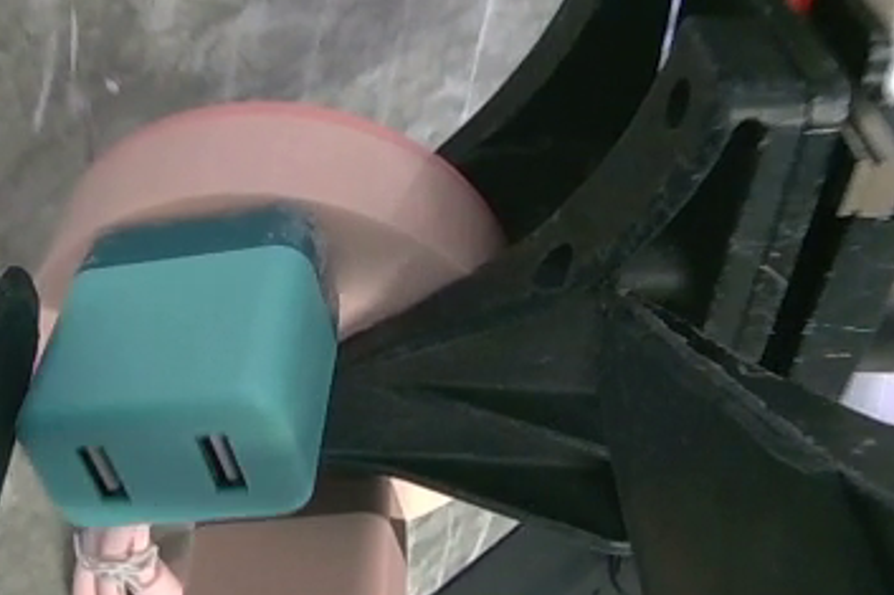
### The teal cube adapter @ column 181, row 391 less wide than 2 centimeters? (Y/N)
N.

